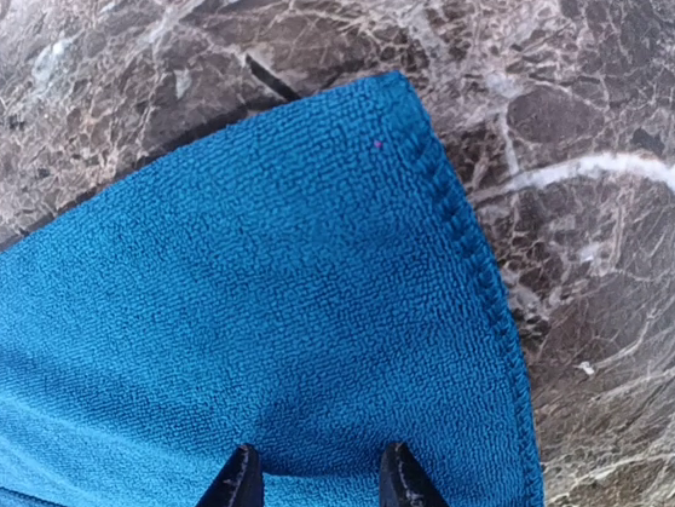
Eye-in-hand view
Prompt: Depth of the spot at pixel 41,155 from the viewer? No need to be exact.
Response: Roughly 9 centimeters.

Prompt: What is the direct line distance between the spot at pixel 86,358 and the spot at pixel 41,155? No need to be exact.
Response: ~6 centimeters

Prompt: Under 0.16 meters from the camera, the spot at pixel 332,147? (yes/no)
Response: Yes.

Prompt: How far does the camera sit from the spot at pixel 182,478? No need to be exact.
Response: Depth: 10 centimeters.

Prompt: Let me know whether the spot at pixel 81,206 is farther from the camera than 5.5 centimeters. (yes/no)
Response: Yes.

